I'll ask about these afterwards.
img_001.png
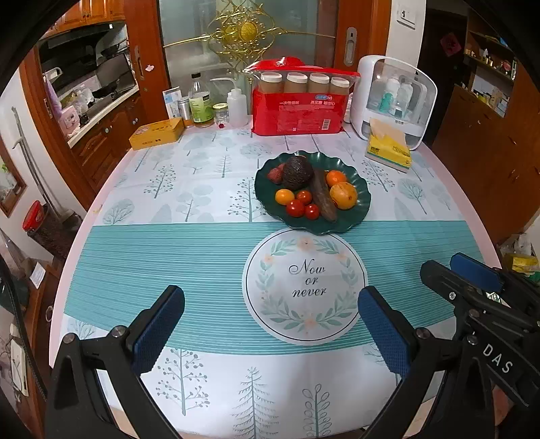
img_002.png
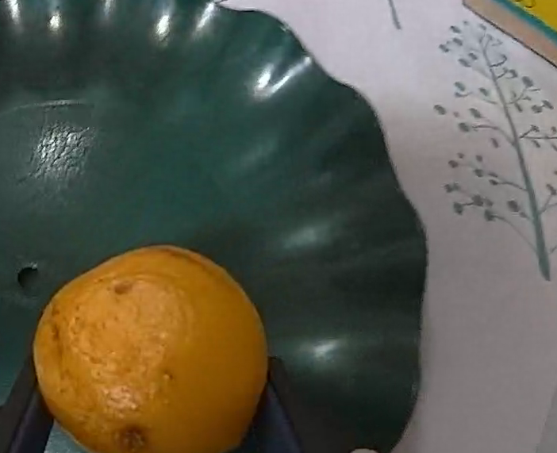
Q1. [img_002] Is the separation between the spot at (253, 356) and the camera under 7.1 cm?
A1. No

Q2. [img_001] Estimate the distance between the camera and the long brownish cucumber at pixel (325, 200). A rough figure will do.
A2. About 36 cm

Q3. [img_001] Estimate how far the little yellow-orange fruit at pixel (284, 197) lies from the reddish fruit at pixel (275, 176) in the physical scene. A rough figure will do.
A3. About 6 cm

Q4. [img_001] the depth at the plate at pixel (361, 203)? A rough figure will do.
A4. About 38 cm

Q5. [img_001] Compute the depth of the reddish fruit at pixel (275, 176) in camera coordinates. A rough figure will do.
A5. About 41 cm

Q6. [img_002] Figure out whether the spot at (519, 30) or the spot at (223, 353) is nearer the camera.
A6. The spot at (223, 353)

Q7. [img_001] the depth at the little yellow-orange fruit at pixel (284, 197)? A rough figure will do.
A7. About 38 cm

